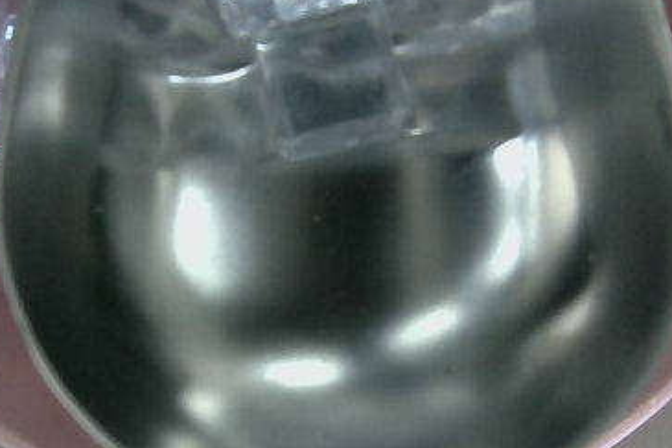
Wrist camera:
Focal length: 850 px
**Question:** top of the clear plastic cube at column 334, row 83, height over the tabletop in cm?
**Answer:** 11.1 cm

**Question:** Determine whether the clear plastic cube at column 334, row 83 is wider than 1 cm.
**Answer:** yep

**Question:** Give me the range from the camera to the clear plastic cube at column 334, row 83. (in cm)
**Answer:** 14.2 cm

